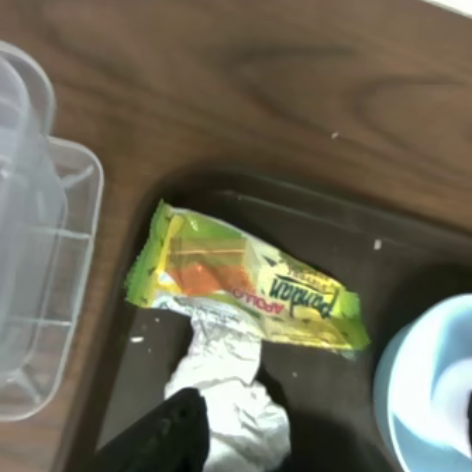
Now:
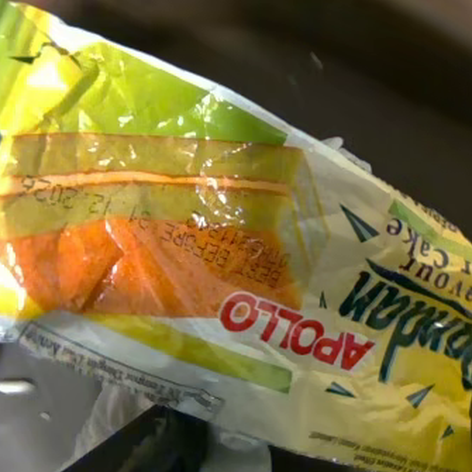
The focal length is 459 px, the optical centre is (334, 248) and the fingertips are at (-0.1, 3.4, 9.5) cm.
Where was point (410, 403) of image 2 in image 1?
[304, 324]
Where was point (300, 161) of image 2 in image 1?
[247, 242]
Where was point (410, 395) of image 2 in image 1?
[303, 321]
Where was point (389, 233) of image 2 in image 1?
[280, 263]
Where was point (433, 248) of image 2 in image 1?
[296, 266]
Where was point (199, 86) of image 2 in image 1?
[214, 221]
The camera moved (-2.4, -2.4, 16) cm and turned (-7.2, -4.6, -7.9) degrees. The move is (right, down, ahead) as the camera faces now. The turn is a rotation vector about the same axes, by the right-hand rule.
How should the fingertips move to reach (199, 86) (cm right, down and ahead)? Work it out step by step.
In image 1: (214, 221)
Lens distortion: small
Corrected for the turn = (214, 221) rotated by (7.2, 4.6, 7.9) degrees = (260, 150)
Parallax in y = 150 - 86 = 64 px
Pixels from centre = 150 - 248 = -98 px
Depth = (focal length * move down - pixels from centre * move ahead) / parallax = (459 * (-2.4) - (-98) * 16) / 64 = (-1101.6 - (-1568)) / 64 = 466.4 / 64 = 7.3 cm
Right of the camera = (x - centre x) * depth / focal length = (199 - 334) * 7.3 / 459 = -2.1 cm
Down from the camera = (y - centre y) * depth / focal length = (86 - 248) * 7.3 / 459 = -2.6 cm
From the fingertips = (right, down, depth) - fingertips = (-2.1, -2.6, 7.3) - (-0.1, 3.4, 9.5) = (-2.0, -6.0, -2.2) cm
Between the fingers? no
